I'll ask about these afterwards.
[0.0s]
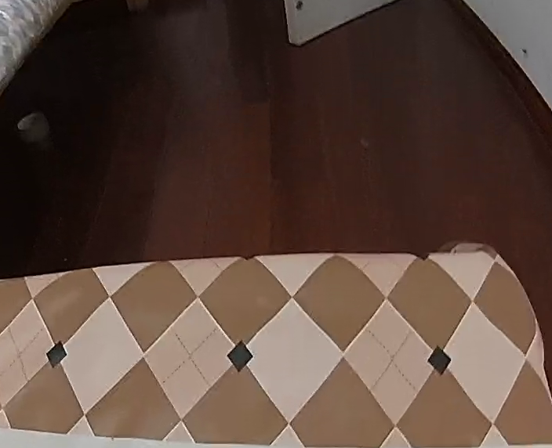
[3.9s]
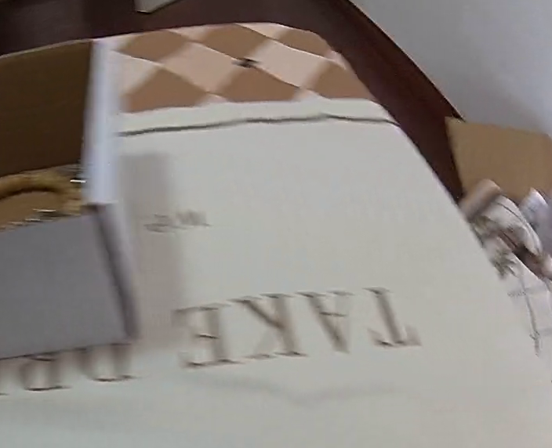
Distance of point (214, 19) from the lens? ~1471 mm
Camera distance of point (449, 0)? ~996 mm
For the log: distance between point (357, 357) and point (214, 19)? ~1491 mm
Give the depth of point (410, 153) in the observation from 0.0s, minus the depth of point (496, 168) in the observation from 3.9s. 422 mm
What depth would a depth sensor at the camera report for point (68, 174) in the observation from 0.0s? ~1117 mm
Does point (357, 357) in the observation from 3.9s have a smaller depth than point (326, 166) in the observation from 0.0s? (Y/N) Y
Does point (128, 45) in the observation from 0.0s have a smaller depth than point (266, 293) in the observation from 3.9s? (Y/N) N
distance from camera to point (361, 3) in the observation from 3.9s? ~1442 mm
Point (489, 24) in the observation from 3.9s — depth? ~881 mm
